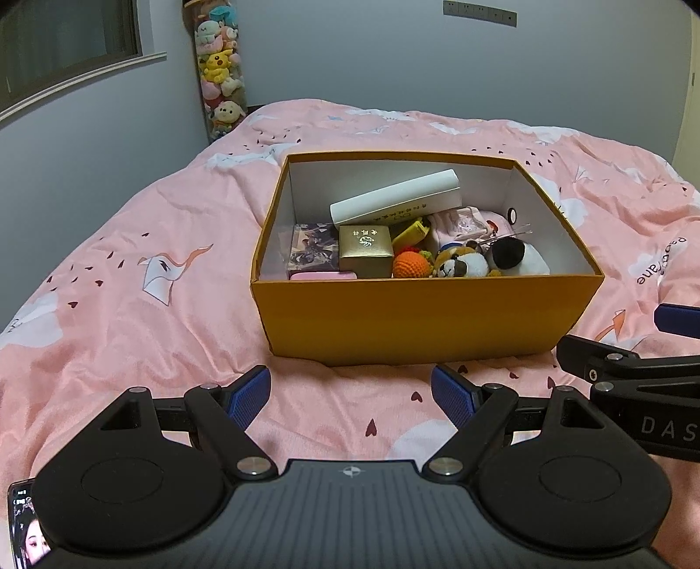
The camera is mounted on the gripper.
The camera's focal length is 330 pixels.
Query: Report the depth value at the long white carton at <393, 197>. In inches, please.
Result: 12.9
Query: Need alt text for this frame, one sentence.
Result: A robot gripper facing an open box of toys and small packages on a pink bed.
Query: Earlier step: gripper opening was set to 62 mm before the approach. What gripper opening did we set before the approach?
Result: 62 mm
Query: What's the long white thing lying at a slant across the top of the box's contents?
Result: It looks like a long, narrow white carton.
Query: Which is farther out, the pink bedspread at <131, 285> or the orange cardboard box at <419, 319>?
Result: pink bedspread
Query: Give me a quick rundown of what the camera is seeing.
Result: An open yellow-orange box full of small items and plush toys sits on a bed with a pink patterned cover. Black gripper parts with blue pads fill the foreground, and part of a phone shows at the lower left. Behind the bed are grey walls, a window and a tall hanging holder stuffed with plush toys.
